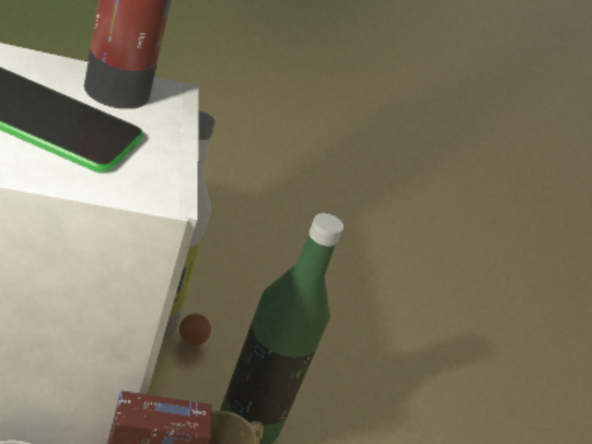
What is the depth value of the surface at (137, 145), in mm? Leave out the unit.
759
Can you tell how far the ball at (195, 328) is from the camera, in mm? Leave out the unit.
1086
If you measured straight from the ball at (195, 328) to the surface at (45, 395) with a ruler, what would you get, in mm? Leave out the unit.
302
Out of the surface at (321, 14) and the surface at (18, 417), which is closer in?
surface at (18, 417)
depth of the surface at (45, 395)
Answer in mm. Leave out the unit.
803
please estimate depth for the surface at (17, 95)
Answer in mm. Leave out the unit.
750
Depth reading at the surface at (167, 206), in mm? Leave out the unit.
703
